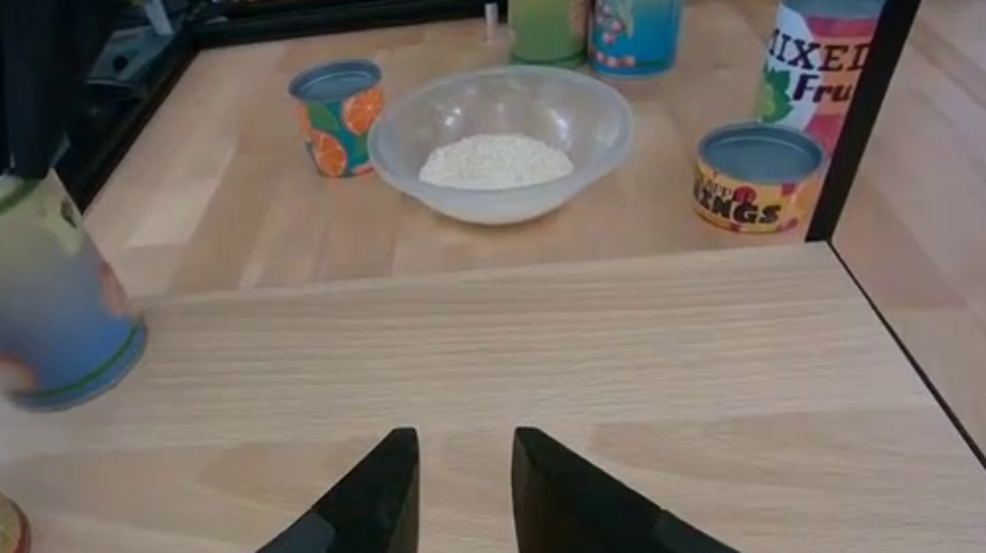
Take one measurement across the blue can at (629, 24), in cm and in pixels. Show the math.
True size ≈ 6.7 cm
Endpoints: (591, 19), (678, 32)
Size in the image = √((678 − 591)² + (32 − 19)²) = 88 px
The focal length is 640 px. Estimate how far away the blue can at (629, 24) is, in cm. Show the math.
Depth = focal length × true size / size in the image = 640 × 6.7 / 88 = 48.7 cm
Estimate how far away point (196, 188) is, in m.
0.476
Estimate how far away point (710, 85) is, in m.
0.482
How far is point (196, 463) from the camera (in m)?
0.242
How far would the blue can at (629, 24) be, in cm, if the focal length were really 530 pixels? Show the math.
Depth = focal length × true size / size in the image = 530 × 6.7 / 88 = 40.4 cm
